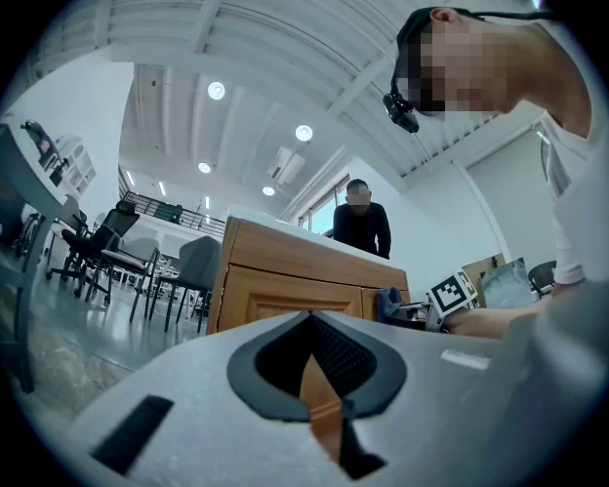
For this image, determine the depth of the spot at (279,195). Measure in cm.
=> ~690.2 cm
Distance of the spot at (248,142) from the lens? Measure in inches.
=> ~192.5 in
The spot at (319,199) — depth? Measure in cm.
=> ~587.3 cm
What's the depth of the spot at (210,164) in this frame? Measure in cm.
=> ~575.8 cm
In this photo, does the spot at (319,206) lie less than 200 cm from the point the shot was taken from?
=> No
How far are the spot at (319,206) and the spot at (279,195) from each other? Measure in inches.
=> ~88.0 in
